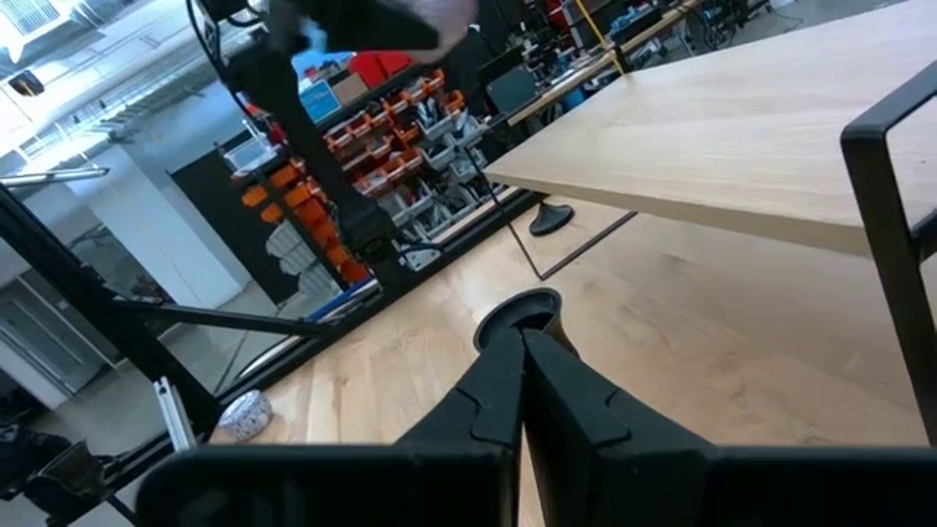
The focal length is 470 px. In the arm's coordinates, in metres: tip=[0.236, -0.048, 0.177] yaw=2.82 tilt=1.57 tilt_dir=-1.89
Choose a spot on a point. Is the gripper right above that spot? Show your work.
Point: at (520, 340)
Where the gripper would land: below the picture
Offset right in the picture ≈ 0.003 m
Offset up in the picture ≈ -0.009 m (measured parallel to the ground, though from here the point appears above the landing spot)
Picture right, in the arm's axes = (cos(yaw), sin(yaw)) = (cos(2.82), sin(2.82)) = (-0.949, 0.316)
Picture up, in the arm's axes = (-sin(yaw), cos(yaw)) = (-0.316, -0.949)
Move = offset right · picture right + offset up · picture up = 0.003 · (-0.949, 0.316) + (-0.009) · (-0.316, -0.949) = (0.000, 0.009) m
New position = tip + move = (0.236, -0.048) + (0.000, 0.009) = (0.236, -0.039) m
Distance to move = √(0.000² + 0.009²) = 0.009 m
Lined up (within 0.02 m)? 0.009 < 0.02, so yes
